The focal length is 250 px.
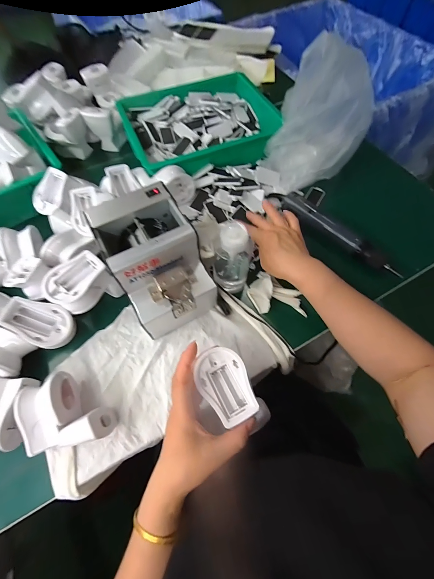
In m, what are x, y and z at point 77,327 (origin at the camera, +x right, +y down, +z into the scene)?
(-0.238, 0.065, 0.432)

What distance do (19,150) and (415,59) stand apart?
4.100ft

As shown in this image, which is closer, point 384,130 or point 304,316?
point 304,316

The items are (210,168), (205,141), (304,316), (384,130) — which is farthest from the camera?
(384,130)

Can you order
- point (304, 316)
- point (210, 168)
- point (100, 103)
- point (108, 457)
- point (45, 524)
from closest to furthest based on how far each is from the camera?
point (108, 457)
point (304, 316)
point (210, 168)
point (100, 103)
point (45, 524)

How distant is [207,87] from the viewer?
2.156 ft

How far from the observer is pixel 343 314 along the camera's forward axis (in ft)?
1.194

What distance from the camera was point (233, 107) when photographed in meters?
0.657

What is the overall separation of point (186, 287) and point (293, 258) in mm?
170

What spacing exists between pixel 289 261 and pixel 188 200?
255 millimetres

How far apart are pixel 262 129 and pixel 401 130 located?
478mm

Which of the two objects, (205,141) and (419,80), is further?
(419,80)

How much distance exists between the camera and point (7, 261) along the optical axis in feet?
1.429

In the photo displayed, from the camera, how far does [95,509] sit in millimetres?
804

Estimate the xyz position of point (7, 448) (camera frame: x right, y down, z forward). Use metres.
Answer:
(-0.270, 0.204, 0.326)

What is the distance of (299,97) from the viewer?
469mm

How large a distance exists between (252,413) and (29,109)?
30.78 inches

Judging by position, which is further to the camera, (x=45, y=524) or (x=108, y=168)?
(x=45, y=524)

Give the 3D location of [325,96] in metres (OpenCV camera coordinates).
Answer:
(0.192, -0.342, 0.449)

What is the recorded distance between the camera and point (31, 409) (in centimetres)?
33.1

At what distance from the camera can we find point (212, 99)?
656 millimetres

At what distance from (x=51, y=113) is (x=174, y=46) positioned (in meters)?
0.428

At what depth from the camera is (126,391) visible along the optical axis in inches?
15.38
